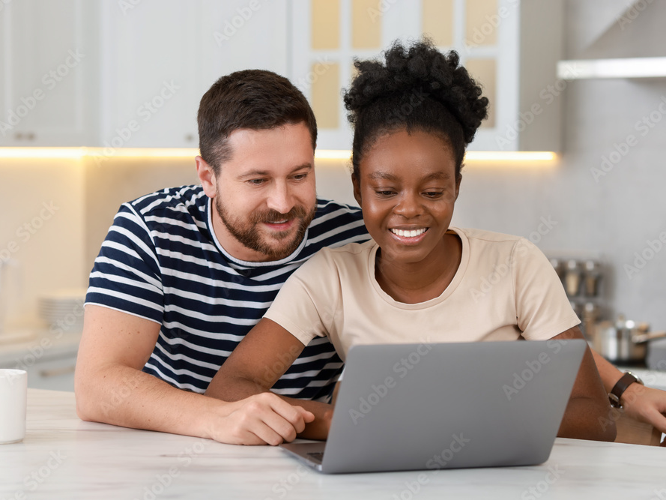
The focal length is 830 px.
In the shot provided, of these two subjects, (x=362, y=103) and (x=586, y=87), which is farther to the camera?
(x=586, y=87)

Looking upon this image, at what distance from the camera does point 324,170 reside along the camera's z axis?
3383mm

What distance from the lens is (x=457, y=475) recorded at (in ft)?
3.09

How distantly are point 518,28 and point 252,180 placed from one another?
5.46 feet

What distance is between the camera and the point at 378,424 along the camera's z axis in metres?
0.91

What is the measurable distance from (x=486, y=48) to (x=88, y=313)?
1846 mm

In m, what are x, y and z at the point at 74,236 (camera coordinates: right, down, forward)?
(-1.14, -0.06, 3.65)

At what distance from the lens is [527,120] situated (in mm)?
2841

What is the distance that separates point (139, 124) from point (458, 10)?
4.24 feet

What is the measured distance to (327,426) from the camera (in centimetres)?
111

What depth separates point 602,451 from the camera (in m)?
1.05

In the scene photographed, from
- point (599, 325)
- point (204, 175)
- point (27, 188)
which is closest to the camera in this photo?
point (204, 175)

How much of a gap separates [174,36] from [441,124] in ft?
6.84

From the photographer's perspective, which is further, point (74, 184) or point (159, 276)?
point (74, 184)

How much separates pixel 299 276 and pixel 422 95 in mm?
355

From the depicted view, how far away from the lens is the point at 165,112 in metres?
3.18

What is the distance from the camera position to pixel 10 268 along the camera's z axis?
2975 millimetres

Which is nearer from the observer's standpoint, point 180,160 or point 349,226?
point 349,226

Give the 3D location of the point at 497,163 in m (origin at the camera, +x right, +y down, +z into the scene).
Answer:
(0.62, -0.33, 3.15)

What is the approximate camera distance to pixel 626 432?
1307mm

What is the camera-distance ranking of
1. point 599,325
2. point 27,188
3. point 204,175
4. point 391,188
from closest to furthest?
point 391,188, point 204,175, point 599,325, point 27,188

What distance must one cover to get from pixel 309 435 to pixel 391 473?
7.8 inches

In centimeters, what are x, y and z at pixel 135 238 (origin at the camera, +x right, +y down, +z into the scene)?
(-35, -2, 149)
